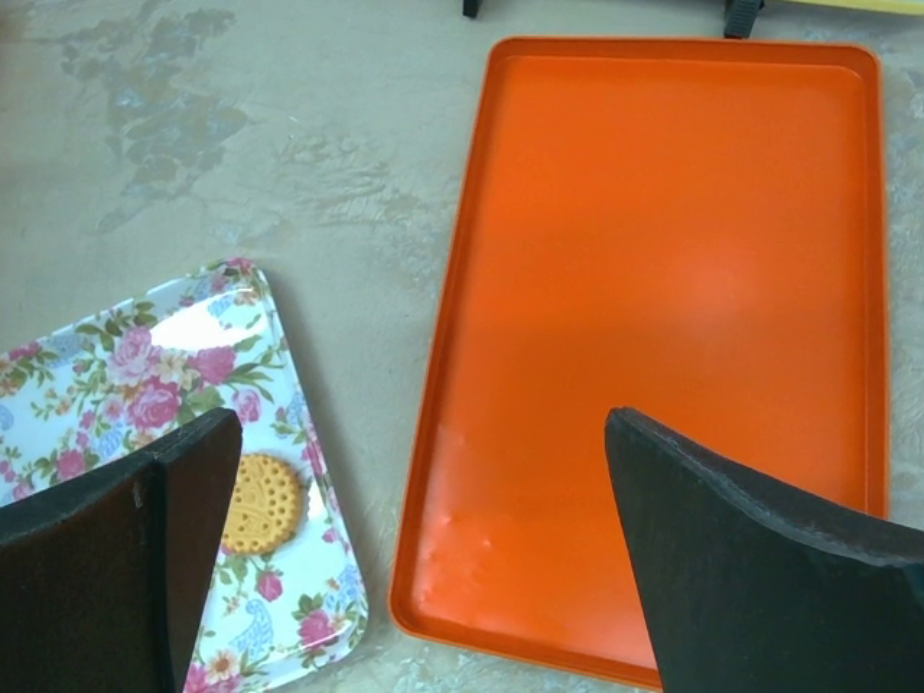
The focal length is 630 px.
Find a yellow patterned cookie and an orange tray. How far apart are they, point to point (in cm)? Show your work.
Yellow patterned cookie: at (264, 508), depth ≈ 29.8 cm
Orange tray: at (669, 289), depth ≈ 31.0 cm
Difference in the image plane ≈ 22.4 cm
Depth difference = 31.0 − 29.8 = 1.2 cm
Distance = √(difference in the image plane² + depth difference²) = √(22.4² + 1.2²) = 22.4 cm
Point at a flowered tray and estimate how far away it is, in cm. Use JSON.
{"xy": [81, 396], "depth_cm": 34.5}
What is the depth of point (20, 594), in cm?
7.0
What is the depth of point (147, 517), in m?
0.101
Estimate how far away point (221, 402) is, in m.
0.330
